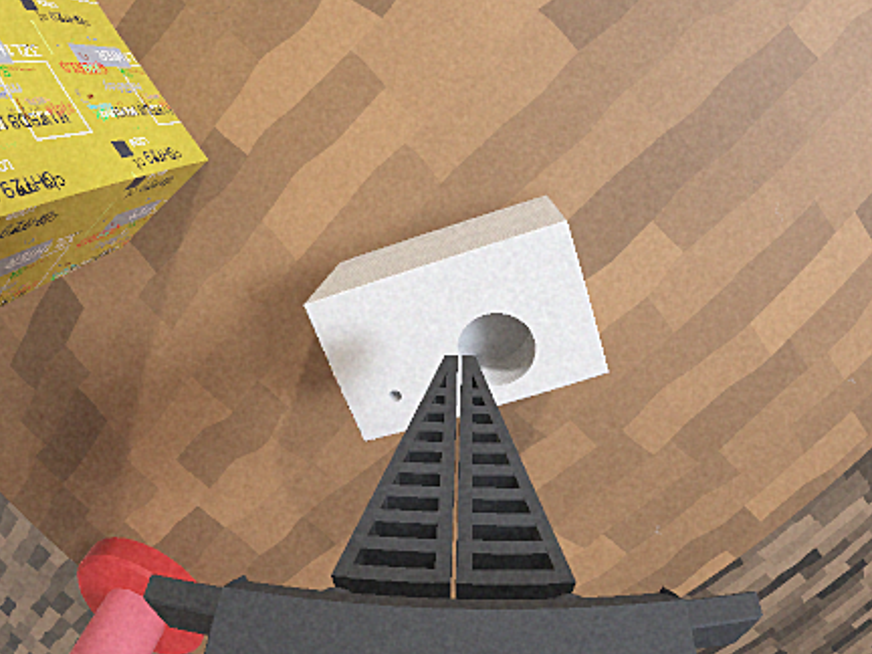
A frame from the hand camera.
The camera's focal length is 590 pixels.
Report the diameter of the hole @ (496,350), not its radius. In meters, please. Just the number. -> 0.025
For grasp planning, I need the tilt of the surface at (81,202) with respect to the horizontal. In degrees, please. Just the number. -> 90
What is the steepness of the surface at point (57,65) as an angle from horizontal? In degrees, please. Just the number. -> 90
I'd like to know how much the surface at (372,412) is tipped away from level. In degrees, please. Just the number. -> 0
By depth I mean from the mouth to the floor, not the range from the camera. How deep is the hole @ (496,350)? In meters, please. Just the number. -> 0.022
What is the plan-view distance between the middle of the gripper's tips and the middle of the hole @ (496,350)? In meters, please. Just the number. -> 0.015
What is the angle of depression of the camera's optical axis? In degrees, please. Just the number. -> 68
